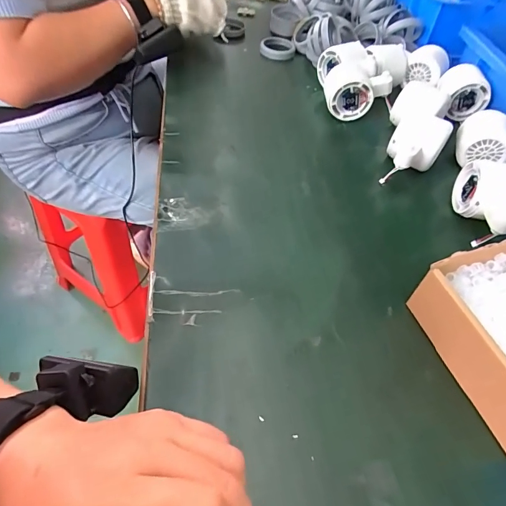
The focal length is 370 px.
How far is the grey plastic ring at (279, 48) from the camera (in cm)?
61.4
